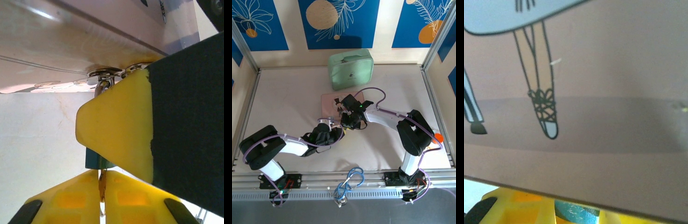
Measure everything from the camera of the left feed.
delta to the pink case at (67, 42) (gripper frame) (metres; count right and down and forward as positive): (-0.010, -0.067, -0.018)
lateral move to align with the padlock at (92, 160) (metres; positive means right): -0.005
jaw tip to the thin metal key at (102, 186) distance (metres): 0.017
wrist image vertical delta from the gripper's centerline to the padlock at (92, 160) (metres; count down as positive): -0.017
